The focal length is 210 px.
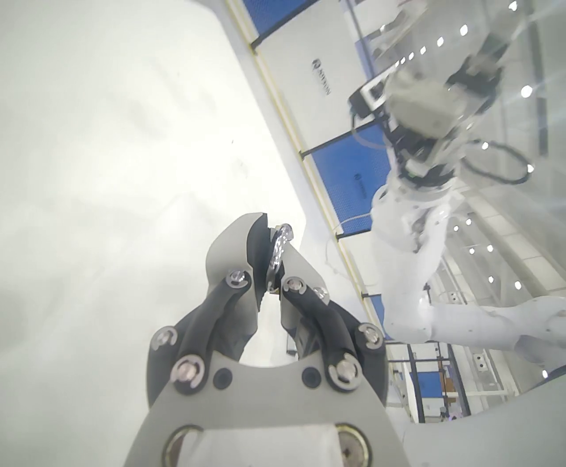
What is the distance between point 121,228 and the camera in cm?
19.6

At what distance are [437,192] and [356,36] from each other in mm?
2810

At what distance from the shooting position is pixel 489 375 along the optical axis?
171.08 inches

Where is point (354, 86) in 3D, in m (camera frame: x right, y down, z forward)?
(0.916, -1.697, 2.370)

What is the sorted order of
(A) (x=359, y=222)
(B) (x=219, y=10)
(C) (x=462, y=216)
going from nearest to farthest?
(B) (x=219, y=10) → (A) (x=359, y=222) → (C) (x=462, y=216)

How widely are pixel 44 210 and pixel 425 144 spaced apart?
0.334 metres

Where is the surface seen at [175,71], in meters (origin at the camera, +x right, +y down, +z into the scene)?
(-0.151, -0.245, 0.307)

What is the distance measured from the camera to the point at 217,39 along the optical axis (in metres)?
0.439

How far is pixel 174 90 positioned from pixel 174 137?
8.0cm

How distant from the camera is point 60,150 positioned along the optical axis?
0.165 m

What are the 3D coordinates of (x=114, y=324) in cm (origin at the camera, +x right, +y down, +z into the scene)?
(-13.6, 7.8, 17.3)

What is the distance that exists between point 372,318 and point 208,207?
15.097 feet

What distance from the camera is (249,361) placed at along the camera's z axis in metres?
0.306

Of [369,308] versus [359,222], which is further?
[369,308]

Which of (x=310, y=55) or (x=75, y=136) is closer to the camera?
(x=75, y=136)

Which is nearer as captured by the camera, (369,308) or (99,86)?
(99,86)

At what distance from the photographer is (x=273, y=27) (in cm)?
228.0

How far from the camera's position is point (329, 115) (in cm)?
264.1

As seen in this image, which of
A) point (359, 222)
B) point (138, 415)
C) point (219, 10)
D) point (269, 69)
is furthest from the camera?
point (359, 222)

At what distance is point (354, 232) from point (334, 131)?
1637 millimetres

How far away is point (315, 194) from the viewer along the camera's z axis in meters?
3.359

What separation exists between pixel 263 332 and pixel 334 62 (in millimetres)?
2940

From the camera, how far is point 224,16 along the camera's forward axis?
2.118m
